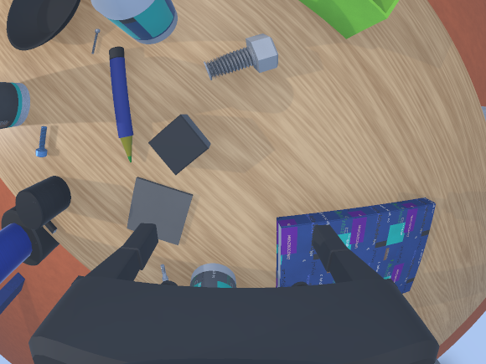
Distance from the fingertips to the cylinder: 8.2 in.
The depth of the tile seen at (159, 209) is 9.7 in.
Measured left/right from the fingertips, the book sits 5.8 in right.
